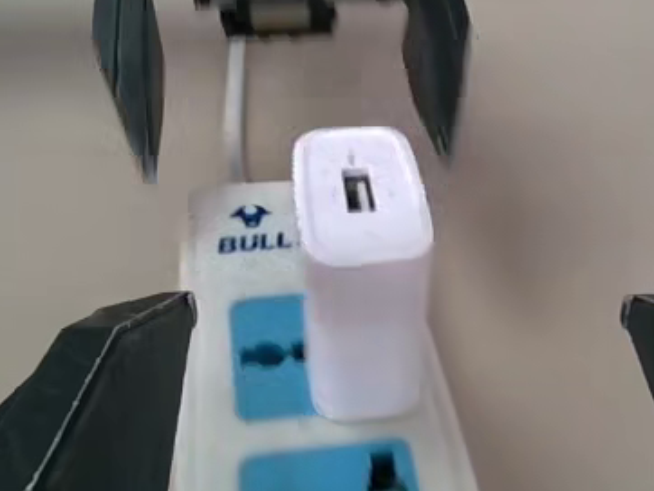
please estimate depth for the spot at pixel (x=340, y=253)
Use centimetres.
13.5

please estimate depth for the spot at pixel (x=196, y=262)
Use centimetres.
19.6

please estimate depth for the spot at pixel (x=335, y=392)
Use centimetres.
15.6

